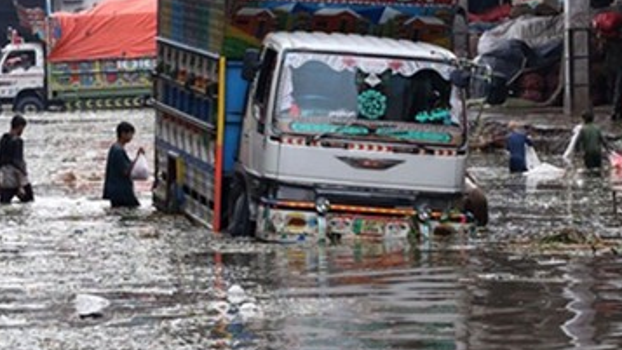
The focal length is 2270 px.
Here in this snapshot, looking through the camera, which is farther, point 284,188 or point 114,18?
point 114,18

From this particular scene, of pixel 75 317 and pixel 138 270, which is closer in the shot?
pixel 75 317

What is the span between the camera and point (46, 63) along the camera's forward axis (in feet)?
174

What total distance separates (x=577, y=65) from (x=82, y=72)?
49.1 feet

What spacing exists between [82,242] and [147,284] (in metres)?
4.06

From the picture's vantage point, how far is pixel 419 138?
2084 centimetres

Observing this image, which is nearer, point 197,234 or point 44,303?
point 44,303

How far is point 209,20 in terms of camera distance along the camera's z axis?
2303 cm

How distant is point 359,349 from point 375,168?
704cm

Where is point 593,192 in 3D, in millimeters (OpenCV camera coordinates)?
(3356, 206, 27341)

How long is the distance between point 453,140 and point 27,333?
7045mm

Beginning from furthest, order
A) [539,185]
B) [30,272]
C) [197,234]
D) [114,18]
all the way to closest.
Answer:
[114,18], [539,185], [197,234], [30,272]

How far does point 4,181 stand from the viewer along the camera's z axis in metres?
26.2

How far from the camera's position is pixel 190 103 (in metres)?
24.4

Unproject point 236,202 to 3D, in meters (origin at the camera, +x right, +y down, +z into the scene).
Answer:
(-0.73, 0.27, 22.24)

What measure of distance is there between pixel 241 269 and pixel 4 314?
341 centimetres

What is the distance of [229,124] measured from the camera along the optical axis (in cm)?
2235

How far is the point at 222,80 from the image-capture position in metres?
22.2

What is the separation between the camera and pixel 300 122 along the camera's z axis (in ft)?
67.4

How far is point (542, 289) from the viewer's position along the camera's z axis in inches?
680

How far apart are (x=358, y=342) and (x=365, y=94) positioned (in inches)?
274

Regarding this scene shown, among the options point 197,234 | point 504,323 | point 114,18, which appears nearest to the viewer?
point 504,323

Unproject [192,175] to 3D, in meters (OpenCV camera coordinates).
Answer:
(-1.26, 0.00, 24.22)
